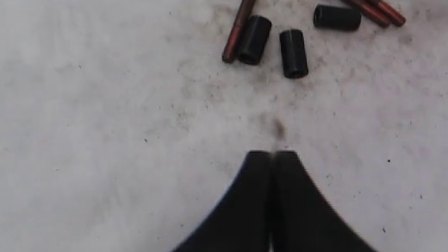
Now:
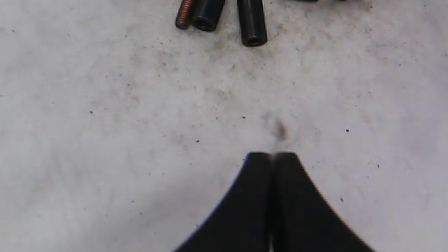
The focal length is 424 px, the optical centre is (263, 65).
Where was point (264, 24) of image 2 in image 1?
[304, 57]
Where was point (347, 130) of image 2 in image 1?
[388, 161]
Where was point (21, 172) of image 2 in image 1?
[84, 194]
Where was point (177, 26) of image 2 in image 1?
[223, 60]
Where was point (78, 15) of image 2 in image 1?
[136, 51]
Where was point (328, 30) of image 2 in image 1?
[368, 62]
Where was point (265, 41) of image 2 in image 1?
[306, 73]
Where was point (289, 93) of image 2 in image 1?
[330, 124]
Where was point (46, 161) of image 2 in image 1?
[105, 185]
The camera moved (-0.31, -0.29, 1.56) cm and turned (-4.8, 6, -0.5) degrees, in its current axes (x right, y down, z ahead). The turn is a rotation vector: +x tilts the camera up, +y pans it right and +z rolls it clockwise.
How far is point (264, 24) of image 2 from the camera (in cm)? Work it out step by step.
Match in image 1: (304, 57)
Lens distortion: small
Corrected for the turn = (304, 57) rotated by (4.8, -6, 0.5) degrees = (260, 22)
Parallax in x = 260 - 264 = -4 px, too small to triangulate
Depth ≈ 29.3 cm
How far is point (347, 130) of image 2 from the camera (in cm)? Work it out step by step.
Match in image 1: (388, 161)
Lens distortion: small
Corrected for the turn = (388, 161) rotated by (4.8, -6, 0.5) degrees = (339, 123)
Parallax in x = 339 - 347 = -8 px, too small to triangulate
Depth ≈ 29.7 cm
